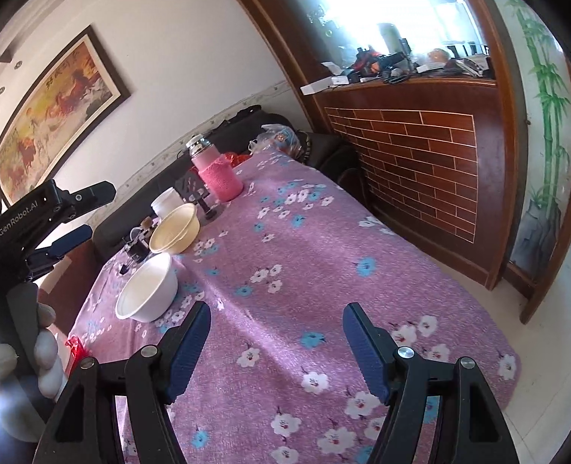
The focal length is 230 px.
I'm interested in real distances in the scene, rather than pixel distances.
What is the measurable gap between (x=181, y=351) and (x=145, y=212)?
1798 mm

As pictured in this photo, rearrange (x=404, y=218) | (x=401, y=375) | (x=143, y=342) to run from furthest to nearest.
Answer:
(x=404, y=218)
(x=143, y=342)
(x=401, y=375)

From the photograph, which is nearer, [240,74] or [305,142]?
[305,142]

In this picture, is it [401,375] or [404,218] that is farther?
[404,218]

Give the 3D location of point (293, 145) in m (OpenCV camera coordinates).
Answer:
(0.048, -0.509, 1.298)

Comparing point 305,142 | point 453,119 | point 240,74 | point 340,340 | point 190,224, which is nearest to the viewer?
point 340,340

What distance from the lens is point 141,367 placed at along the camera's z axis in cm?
5.8

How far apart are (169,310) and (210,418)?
21.9cm

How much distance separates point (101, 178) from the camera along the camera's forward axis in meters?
1.497

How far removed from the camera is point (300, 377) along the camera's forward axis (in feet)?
0.580

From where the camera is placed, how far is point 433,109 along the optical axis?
0.563m

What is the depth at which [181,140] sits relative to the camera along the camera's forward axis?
5.369ft

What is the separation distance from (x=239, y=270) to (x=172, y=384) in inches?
11.24

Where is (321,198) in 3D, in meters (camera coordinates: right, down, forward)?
(0.058, -0.053, 0.366)

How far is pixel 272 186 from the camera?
48.9 cm

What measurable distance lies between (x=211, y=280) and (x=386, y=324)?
0.271 meters

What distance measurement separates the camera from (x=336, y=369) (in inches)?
6.57

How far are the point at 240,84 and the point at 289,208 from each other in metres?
1.704

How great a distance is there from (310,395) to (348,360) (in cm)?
4.4

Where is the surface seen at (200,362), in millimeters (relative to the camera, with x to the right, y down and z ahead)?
(-101, 156, 233)

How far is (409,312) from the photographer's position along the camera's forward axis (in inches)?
6.86

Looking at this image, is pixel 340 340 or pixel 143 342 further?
pixel 143 342

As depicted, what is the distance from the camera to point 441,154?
665 mm
